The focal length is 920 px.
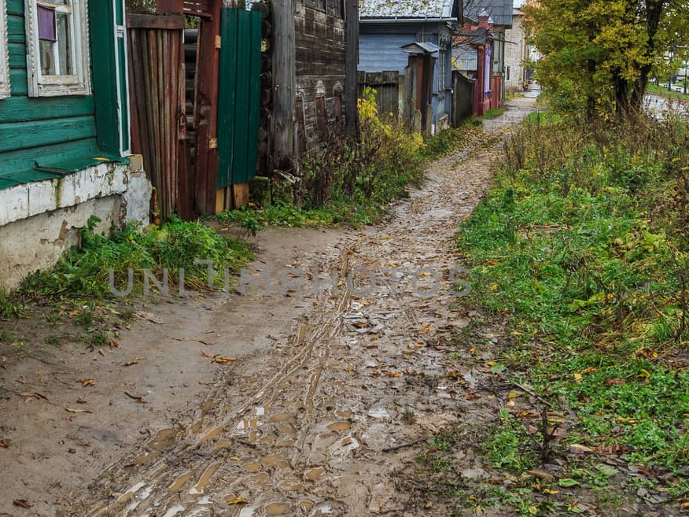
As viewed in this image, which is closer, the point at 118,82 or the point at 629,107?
the point at 118,82

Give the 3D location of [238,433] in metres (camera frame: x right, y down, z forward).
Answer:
(-0.60, 1.00, 5.22)

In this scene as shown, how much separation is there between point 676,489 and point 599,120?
1560 cm

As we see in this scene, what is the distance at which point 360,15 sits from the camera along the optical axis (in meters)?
28.3

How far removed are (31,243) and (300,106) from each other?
23.8 feet

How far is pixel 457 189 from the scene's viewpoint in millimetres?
16372

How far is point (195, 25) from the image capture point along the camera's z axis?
11.6m

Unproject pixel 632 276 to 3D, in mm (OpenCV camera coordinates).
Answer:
(2295, 147, 7548)

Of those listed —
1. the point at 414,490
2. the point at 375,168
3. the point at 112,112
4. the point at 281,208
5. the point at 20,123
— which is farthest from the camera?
the point at 375,168

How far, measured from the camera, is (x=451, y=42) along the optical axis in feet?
105

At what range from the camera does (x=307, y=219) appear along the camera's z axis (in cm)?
1173

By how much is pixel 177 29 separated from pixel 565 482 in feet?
21.5

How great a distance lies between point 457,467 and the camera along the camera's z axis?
475 cm

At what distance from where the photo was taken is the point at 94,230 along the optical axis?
807 cm

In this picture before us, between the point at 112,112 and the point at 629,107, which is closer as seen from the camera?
the point at 112,112

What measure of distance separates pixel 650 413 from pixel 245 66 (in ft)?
25.1

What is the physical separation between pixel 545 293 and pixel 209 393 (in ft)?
10.6

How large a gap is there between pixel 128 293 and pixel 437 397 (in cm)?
284

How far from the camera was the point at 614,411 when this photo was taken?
5.36 meters

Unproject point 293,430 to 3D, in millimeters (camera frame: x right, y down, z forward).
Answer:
(-295, 991, 5316)

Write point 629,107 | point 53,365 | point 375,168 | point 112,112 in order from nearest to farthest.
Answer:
point 53,365 → point 112,112 → point 375,168 → point 629,107

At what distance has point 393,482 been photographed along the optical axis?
4611 mm
